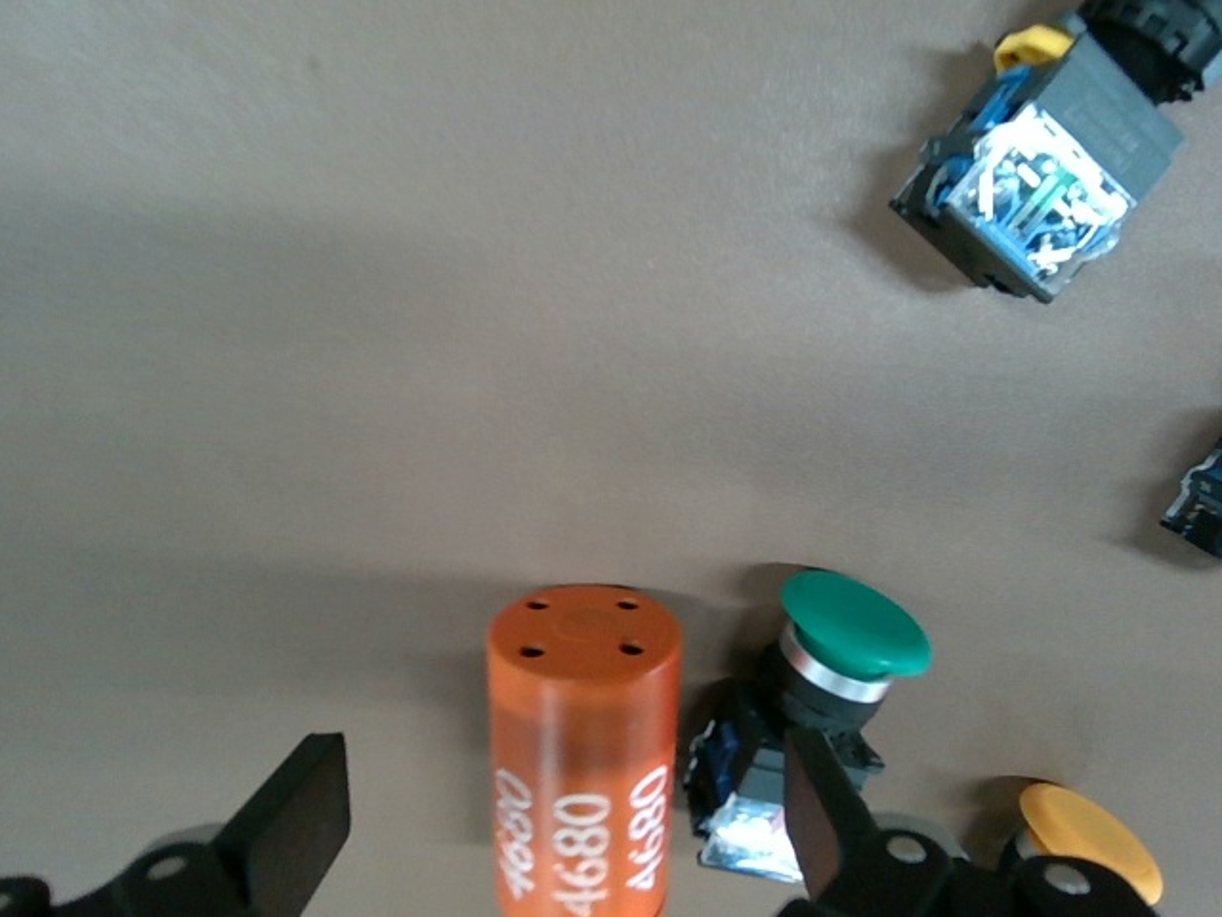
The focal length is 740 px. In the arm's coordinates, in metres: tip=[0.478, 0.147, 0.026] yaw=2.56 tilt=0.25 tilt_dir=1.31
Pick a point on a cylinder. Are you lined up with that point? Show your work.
Cylinder: at (583, 757)
Spot straight below the gripper: (570, 746)
Offset right in the image ≈ 0.002 m
Offset up in the image ≈ -0.001 m
Image right, in the arm's axes = (cos(yaw), sin(yaw)) = (cos(2.56), sin(2.56)) = (-0.836, 0.549)
Image up, in the arm's axes = (-sin(yaw), cos(yaw)) = (-0.549, -0.836)
Move = offset right * image right + offset up * image up = 0.002 * (-0.836, 0.549) + (-0.001) * (-0.549, -0.836) = (-0.001, 0.002) m
New position = tip + move = (0.478, 0.147) + (-0.001, 0.002) = (0.477, 0.149) m
Distance to move = sqrt((-0.001)^2 + 0.002^2) = 0.002 m
Lined up (within 0.02 m)? 0.002 < 0.02, so yes
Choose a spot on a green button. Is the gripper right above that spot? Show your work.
Green button: at (850, 650)
Spot straight below the gripper: (570, 746)
Offset right in the image ≈ 0.066 m
Offset up in the image ≈ 0.015 m
Image right, in the arm's axes = (cos(yaw), sin(yaw)) = (cos(2.56), sin(2.56)) = (-0.836, 0.549)
Image up, in the arm's axes = (-sin(yaw), cos(yaw)) = (-0.549, -0.836)
Move = offset right * image right + offset up * image up = 0.066 * (-0.836, 0.549) + 0.015 * (-0.549, -0.836) = (-0.063, 0.024) m
New position = tip + move = (0.478, 0.147) + (-0.063, 0.024) = (0.415, 0.171) m
Distance to move = sqrt((-0.063)^2 + 0.024^2) = 0.067 m
Lined up (within 0.02 m)? 0.067 >= 0.02, so no
